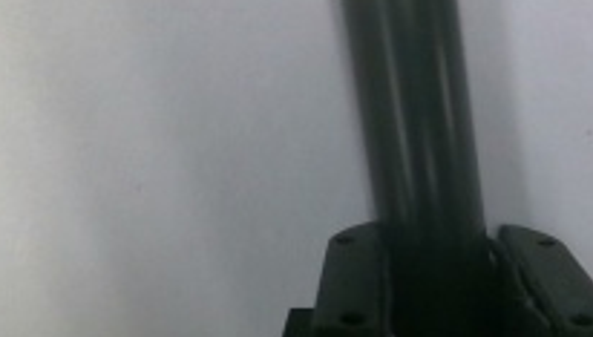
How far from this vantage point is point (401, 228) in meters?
0.084

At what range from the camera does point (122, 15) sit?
0.108 meters

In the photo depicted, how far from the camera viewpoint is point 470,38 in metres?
0.099

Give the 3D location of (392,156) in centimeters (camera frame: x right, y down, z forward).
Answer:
(1.3, -0.1, 8.3)

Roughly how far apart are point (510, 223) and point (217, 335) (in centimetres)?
5.5

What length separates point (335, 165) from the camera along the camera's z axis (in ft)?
0.346

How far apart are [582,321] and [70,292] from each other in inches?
3.48

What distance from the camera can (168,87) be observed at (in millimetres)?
109

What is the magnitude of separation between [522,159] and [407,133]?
3.0 cm

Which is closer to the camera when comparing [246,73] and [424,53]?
[424,53]

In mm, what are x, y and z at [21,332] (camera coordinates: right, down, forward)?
(-50, 30, 119)

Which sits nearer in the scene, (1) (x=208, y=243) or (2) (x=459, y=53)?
(2) (x=459, y=53)

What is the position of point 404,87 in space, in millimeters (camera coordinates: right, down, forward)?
(14, -10, 80)

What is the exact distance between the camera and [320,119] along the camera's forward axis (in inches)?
4.13

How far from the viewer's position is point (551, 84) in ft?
0.321

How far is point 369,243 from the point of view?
3.37 inches

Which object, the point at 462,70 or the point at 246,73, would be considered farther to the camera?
the point at 246,73

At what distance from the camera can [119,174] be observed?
0.367 feet

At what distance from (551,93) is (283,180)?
1.82 inches

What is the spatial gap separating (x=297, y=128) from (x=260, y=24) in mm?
17
